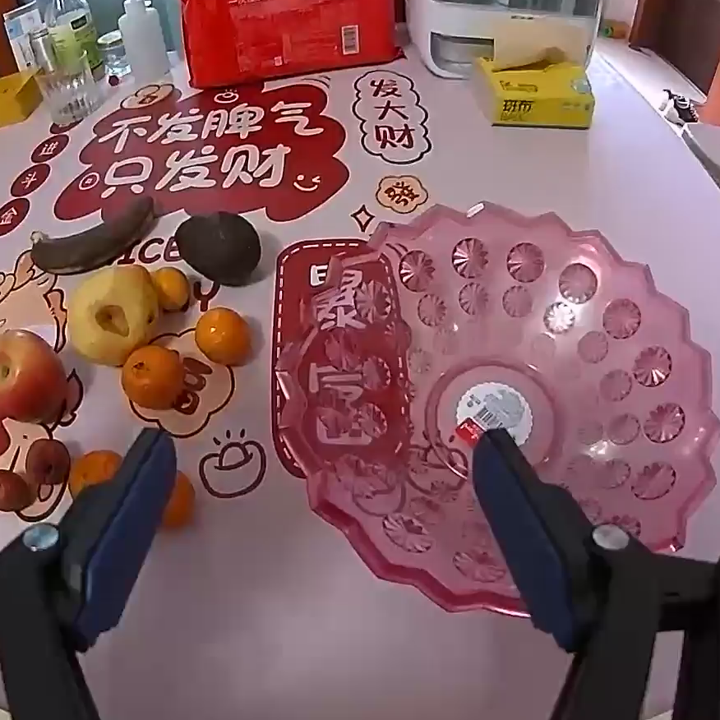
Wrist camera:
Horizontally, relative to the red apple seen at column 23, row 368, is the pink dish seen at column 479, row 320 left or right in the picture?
right
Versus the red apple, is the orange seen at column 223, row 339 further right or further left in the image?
right
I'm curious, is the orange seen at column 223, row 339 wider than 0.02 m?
yes
